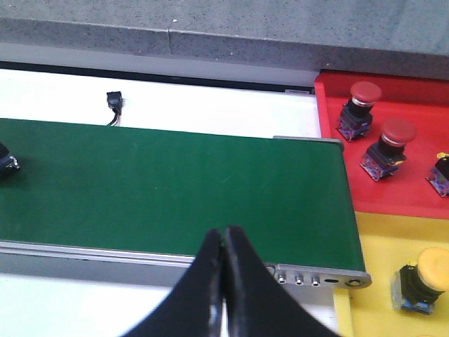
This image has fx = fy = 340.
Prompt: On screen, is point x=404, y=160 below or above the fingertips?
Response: Point x=404, y=160 appears above the fingertips in the image.

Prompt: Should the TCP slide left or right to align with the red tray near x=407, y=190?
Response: right

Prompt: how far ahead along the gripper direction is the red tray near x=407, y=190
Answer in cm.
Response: 29.1 cm in the pointing direction.

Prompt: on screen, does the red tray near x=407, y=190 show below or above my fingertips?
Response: The red tray near x=407, y=190 appears above the fingertips in the photo.

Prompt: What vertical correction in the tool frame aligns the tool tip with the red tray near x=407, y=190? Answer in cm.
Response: It's 11.3 cm down in the gripper's frame.

